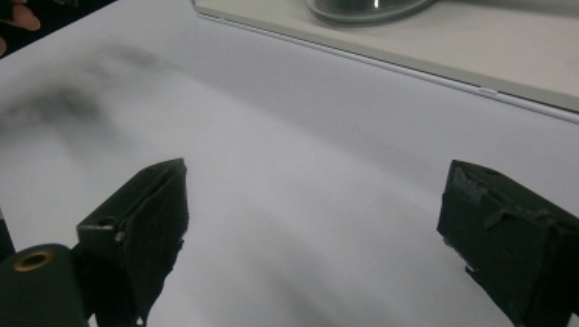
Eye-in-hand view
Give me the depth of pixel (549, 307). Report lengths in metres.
~0.066m.

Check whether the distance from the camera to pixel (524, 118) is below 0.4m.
Yes.

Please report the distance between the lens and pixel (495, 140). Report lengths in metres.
~0.190m.

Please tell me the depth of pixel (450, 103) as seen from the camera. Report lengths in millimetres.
~215mm.

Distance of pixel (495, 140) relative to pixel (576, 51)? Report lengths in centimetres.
~7.7cm.

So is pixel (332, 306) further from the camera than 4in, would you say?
Yes.

